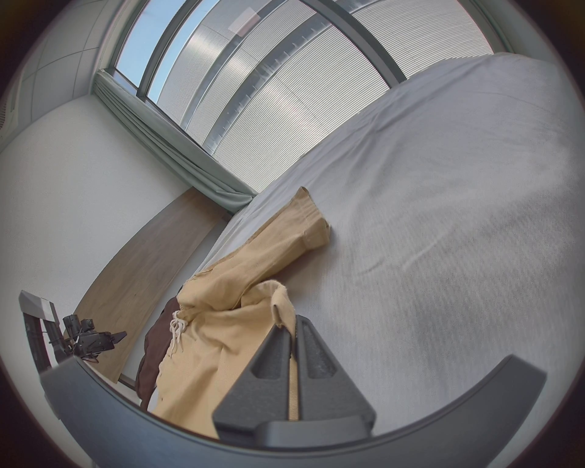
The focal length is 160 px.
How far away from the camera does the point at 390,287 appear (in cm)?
8.4

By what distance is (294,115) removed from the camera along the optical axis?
90.0 cm

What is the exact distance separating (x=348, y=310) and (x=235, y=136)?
1.304 meters

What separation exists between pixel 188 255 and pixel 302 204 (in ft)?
3.397

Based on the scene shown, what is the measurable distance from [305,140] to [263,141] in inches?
11.87

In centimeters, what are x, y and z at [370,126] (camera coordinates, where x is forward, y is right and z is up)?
(32.9, 20.2, 27.4)

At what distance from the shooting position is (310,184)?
350mm

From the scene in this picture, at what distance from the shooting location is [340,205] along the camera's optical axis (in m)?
0.194

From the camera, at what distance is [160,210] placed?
979 millimetres

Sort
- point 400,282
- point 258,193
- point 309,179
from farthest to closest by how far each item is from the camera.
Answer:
point 258,193 → point 309,179 → point 400,282

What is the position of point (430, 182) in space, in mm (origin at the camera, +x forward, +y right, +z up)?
(104, 119, 44)

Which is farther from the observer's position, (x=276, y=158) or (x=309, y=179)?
(x=276, y=158)

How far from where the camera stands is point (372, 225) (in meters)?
0.129

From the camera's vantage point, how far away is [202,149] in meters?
1.067

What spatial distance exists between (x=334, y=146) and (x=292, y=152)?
68.0cm

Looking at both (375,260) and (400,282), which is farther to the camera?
(375,260)

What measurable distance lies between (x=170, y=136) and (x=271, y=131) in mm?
813

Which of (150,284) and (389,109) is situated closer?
(389,109)

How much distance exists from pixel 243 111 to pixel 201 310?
1.222 meters

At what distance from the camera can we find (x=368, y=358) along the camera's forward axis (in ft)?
0.216

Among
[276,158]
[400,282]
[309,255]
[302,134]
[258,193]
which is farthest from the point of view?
[258,193]

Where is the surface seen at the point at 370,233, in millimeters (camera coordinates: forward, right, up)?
(124, 67, 0)

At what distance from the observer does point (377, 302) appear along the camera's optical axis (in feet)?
0.277
